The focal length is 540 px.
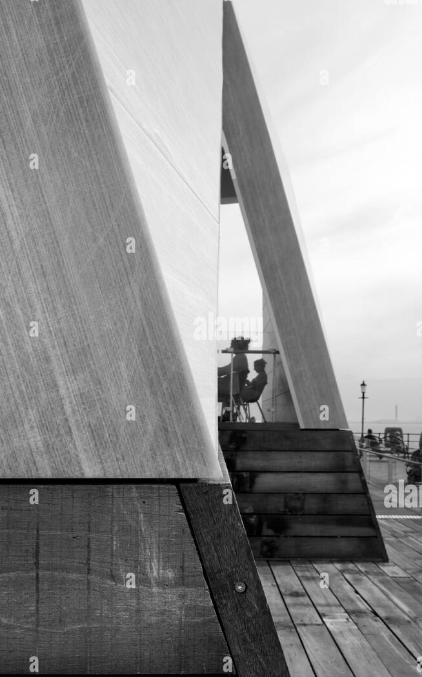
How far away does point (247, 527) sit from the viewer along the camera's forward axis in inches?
185

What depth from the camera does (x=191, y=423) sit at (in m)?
1.15

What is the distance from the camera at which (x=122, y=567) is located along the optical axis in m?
1.13

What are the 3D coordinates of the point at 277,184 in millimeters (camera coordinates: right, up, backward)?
(610, 1403, -4922)

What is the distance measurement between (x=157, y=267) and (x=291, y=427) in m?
4.12

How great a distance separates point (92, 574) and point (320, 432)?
4.04m

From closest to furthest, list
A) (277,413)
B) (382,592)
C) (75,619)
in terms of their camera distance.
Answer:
(75,619)
(382,592)
(277,413)

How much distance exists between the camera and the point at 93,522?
45.0 inches

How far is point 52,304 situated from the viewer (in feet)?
3.76

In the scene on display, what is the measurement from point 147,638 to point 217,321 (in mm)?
1010

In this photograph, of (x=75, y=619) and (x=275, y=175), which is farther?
(x=275, y=175)

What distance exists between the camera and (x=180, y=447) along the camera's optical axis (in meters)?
1.16

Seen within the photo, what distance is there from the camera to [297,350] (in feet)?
15.9

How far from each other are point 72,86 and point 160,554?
100 centimetres

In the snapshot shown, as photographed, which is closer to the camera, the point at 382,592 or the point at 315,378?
the point at 382,592

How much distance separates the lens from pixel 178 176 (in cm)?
156

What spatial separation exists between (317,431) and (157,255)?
13.3 ft

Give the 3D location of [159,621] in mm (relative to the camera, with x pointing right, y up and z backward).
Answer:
(-109, -602, -1122)

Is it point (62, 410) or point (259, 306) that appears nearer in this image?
point (62, 410)

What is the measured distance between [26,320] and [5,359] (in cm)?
9

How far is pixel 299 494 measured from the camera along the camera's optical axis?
4.84 metres

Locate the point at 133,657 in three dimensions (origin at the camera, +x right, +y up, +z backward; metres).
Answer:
(-0.16, -0.68, -1.12)

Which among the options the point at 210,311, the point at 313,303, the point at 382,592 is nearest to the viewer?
the point at 210,311
